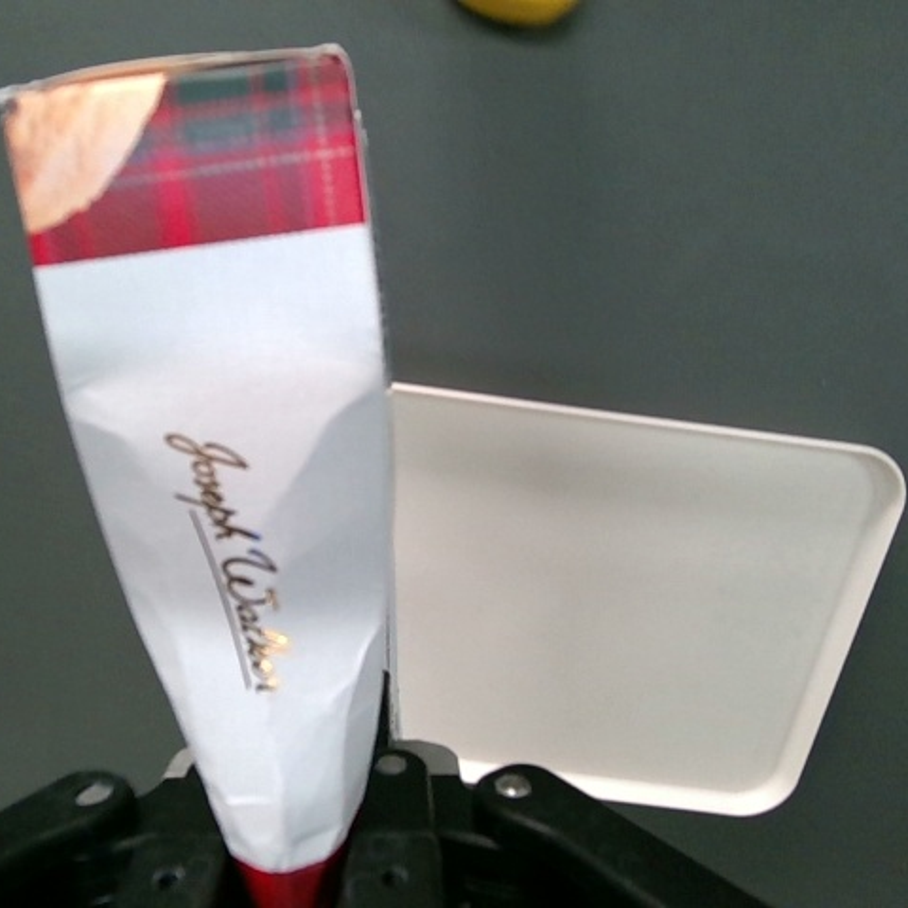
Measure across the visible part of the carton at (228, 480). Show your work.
True size ~ 3.6 cm
Endpoints: (94, 510), (390, 446)
Size in pixels = sqrt((390 - 94)**2 + (510 - 446)**2) = 303 px
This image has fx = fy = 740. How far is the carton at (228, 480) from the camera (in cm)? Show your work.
Depth = focal length * true size / size in pixels = 740 * 3.6 / 303 = 8.8 cm
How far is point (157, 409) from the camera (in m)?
0.081
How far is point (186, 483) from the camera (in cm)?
8.2
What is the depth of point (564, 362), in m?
0.427
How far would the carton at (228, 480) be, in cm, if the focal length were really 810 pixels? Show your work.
Depth = focal length * true size / size in pixels = 810 * 3.6 / 303 = 9.6 cm
